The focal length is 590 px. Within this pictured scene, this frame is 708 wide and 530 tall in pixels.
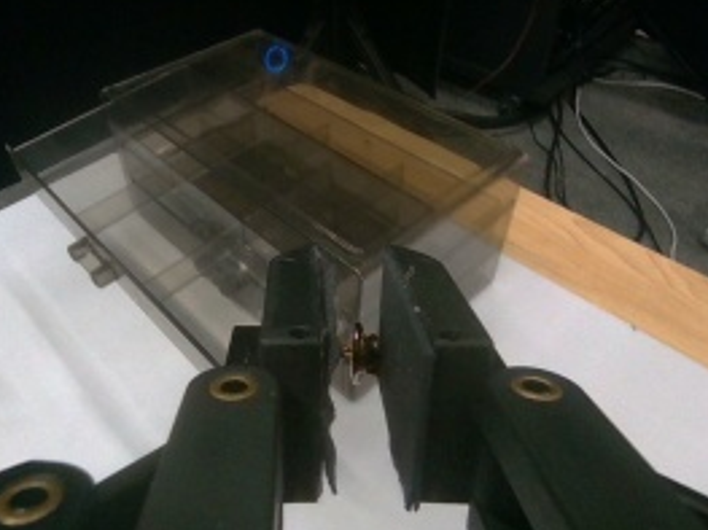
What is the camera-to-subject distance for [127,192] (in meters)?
0.424

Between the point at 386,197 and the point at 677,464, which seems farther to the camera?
the point at 386,197

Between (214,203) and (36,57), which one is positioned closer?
(214,203)

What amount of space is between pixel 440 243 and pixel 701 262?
1.244m

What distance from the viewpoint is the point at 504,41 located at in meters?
1.520

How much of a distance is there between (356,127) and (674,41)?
1579 mm

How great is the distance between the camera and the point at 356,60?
1.559 m

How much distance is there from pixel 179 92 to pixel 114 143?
58mm

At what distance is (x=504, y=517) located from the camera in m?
0.073

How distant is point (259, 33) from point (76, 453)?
31.3 cm

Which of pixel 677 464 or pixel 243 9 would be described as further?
pixel 243 9

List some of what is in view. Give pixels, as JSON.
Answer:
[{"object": "clear drawer box", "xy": [262, 186]}]

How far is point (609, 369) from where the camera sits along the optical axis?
1.158ft

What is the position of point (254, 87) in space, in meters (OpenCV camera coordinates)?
(-0.078, -0.138, 0.449)

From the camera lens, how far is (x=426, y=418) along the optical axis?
0.079m

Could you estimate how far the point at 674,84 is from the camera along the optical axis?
1.853m

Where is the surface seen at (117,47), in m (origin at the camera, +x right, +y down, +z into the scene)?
(-0.525, -0.484, 1.244)

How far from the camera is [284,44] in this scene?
16.48 inches
